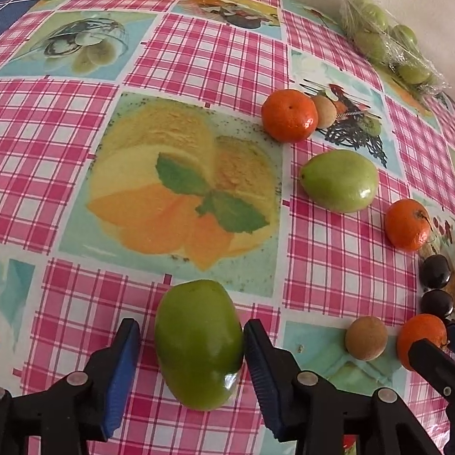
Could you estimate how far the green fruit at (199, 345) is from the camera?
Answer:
Relative to the camera, the green fruit at (199, 345) sits at a depth of 0.098 metres.
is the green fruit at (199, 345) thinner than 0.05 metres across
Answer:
yep
